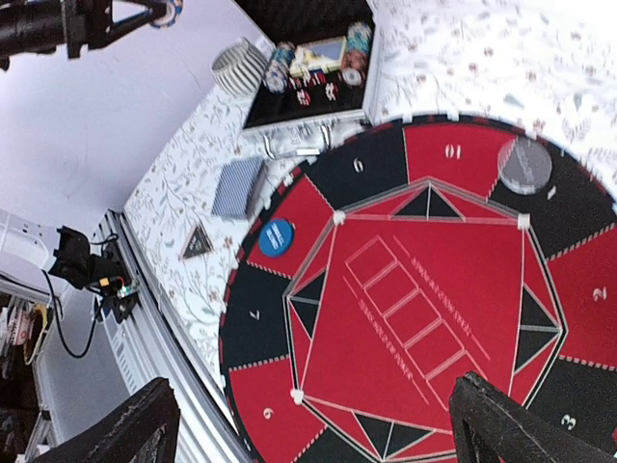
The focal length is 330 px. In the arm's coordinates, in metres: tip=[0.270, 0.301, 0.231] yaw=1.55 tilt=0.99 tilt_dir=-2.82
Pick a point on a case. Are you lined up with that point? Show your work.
Case: at (290, 129)
Where the gripper would land if lowered straight down: (423, 381)
Offset right in the picture ≈ -0.125 m
Offset up in the picture ≈ 0.329 m
Picture right, in the arm's axes = (cos(yaw), sin(yaw)) = (cos(1.55), sin(1.55)) = (0.021, 1.000)
Picture up, in the arm's axes = (-sin(yaw), cos(yaw)) = (-1.000, 0.021)
Move = offset right × picture right + offset up × picture up = -0.125 × (0.021, 1.000) + 0.329 × (-1.000, 0.021) = (-0.332, -0.118) m
Target = tip + move = (0.270, 0.301) + (-0.332, -0.118) = (-0.062, 0.183) m
Distance to move = √((-0.332)² + (-0.118)²) = 0.352 m
Lined up (within 0.02 m)? 0.352 ≥ 0.02, so no
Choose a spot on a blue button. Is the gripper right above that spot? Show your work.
Blue button: at (277, 233)
Where the gripper would land if lowered straight down: (423, 381)
Offset right in the picture ≈ -0.154 m
Offset up in the picture ≈ 0.185 m
Picture right, in the arm's axes = (cos(yaw), sin(yaw)) = (cos(1.55), sin(1.55)) = (0.021, 1.000)
Picture up, in the arm's axes = (-sin(yaw), cos(yaw)) = (-1.000, 0.021)
Move = offset right × picture right + offset up × picture up = -0.154 × (0.021, 1.000) + 0.185 × (-1.000, 0.021) = (-0.188, -0.150) m
Target = tip + move = (0.270, 0.301) + (-0.188, -0.150) = (0.082, 0.151) m
Distance to move = √((-0.188)² + (-0.150)²) = 0.241 m
Lined up (within 0.02 m)? 0.241 ≥ 0.02, so no
